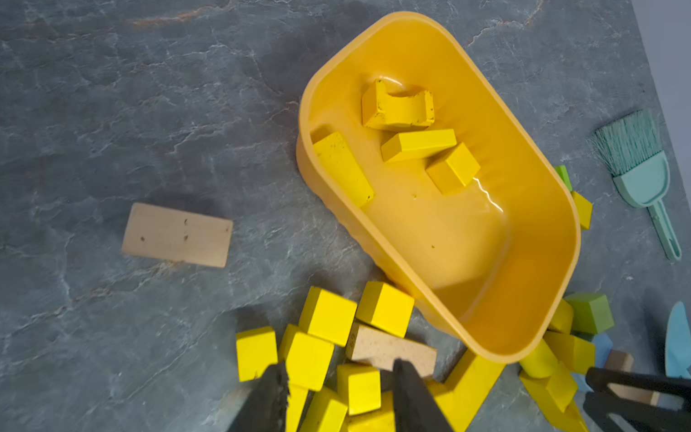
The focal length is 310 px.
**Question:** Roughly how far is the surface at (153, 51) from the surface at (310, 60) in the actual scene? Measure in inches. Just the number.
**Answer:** 4.9

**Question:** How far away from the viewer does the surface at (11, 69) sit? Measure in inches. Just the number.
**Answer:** 7.5

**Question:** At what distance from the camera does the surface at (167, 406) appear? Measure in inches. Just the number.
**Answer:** 7.8

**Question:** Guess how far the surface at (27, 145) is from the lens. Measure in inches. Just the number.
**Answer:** 7.4

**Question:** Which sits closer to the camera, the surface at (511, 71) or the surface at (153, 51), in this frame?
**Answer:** surface at (153, 51)

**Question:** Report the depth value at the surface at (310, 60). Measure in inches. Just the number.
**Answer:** 10.7

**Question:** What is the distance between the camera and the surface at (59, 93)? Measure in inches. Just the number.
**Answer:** 7.8

